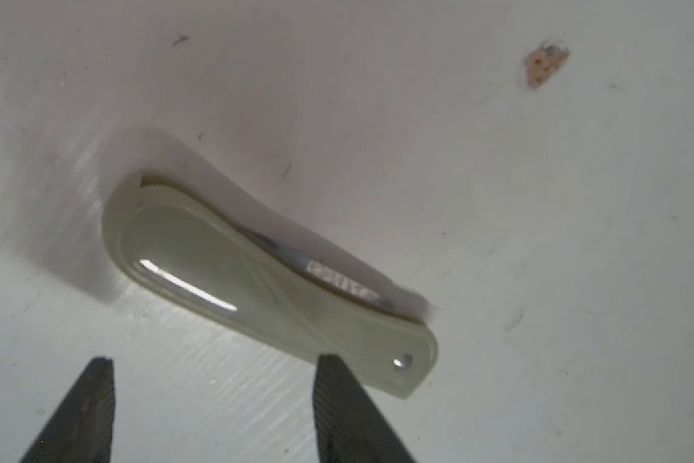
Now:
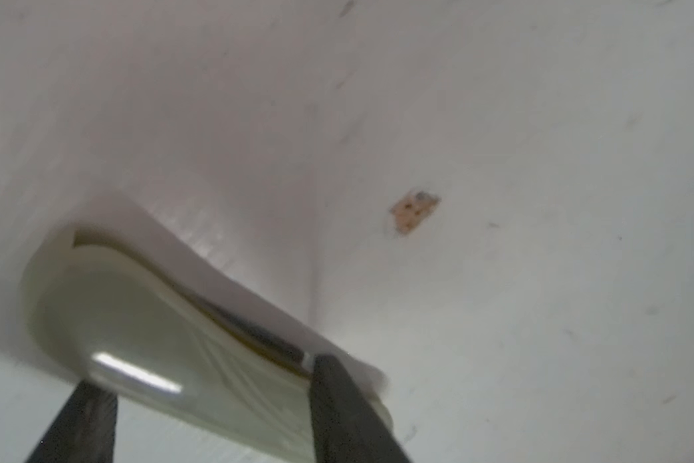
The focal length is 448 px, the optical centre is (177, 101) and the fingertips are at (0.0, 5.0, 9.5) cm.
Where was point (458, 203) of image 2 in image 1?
[584, 60]
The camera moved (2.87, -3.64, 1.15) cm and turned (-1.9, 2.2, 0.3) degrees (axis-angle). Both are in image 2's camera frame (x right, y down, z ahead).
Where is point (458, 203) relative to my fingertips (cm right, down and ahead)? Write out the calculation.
In image 1: (584, 60)
Lens distortion: small
With the camera's turn undone = (584, 60) rotated by (1.9, -2.2, -0.3) degrees = (555, 45)
Disparity in y = 45 - 203 = -158 px
Pixels from centre = 45 - 101 = -56 px
Depth = (focal length * move down - pixels from centre * move ahead) / disparity = (448 * (-3.64) - (-56) * 1.15) / (-158) = (-1630.72 - (-64.4)) / (-158) = -1566.32 / (-158) = 9.9 cm
Right of the camera: about 6.2 cm
Down from the camera: about 2.1 cm
Offset = (right, down, depth) - fingertips = (6.2, 2.1, 9.9) - (0.0, 5.0, 9.5) = (6.2, -2.9, 0.4) cm
Would the fingertips close on that exact spot? no
